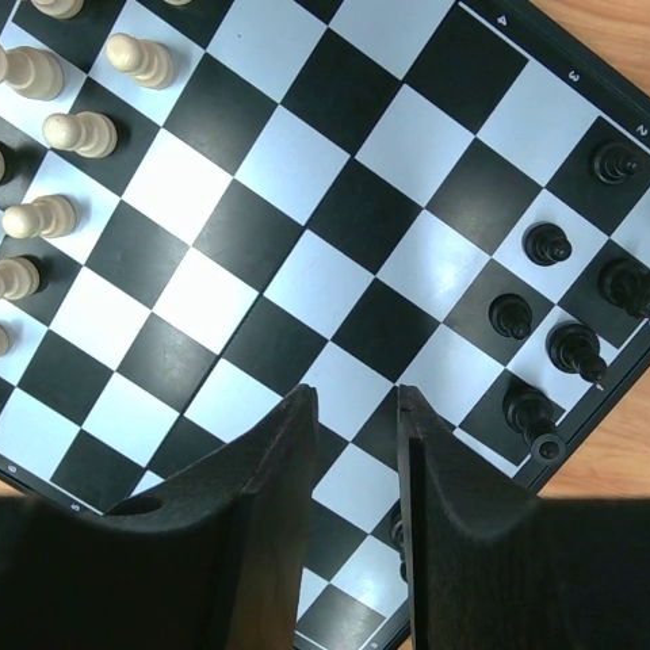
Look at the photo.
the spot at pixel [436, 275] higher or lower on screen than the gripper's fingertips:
higher
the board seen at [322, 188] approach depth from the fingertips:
9.7 cm
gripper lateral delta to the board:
1.5 cm left
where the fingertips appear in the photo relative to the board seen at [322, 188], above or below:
below
